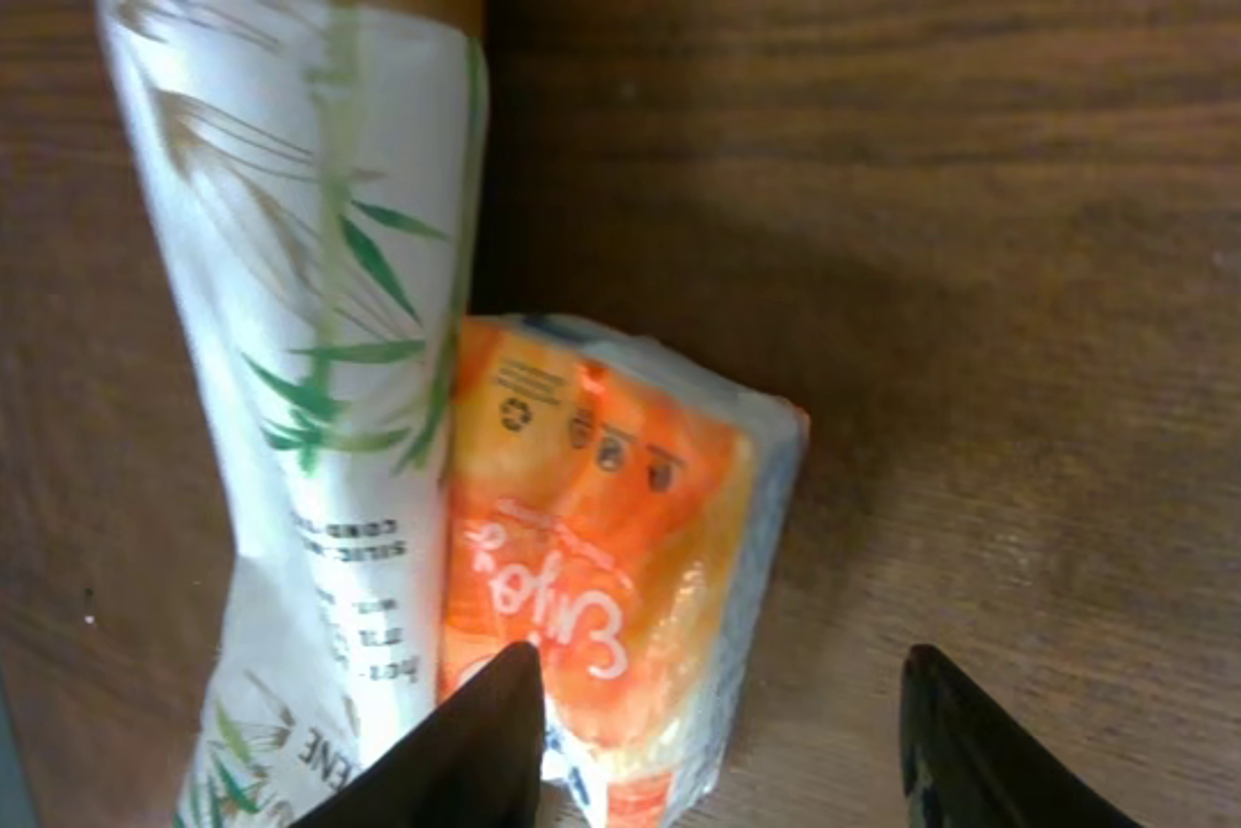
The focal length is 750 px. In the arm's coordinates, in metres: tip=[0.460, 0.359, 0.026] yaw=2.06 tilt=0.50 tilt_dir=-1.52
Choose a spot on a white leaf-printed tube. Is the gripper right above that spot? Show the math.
White leaf-printed tube: pixel (302, 102)
Going straight down, the gripper lands at: (770, 619)
Offset right in the image ~ -0.051 m
Offset up in the image ~ 0.072 m
Image right, in the arm's axes = (cos(yaw), sin(yaw)) = (cos(2.06), sin(2.06)) = (-0.470, 0.883)
Image up, in the arm's axes = (-sin(yaw), cos(yaw)) = (-0.883, -0.470)
Move = offset right * image right + offset up * image up = -0.051 * (-0.470, 0.883) + 0.072 * (-0.883, -0.470) = (-0.040, -0.079) m
Goal = tip + move = (0.460, 0.359) + (-0.040, -0.079) = (0.420, 0.280) m
Length of the move = sqrt((-0.040)**2 + (-0.079)**2) = 0.089 m
Lined up (within 0.02 m)? 0.089 >= 0.02, so no
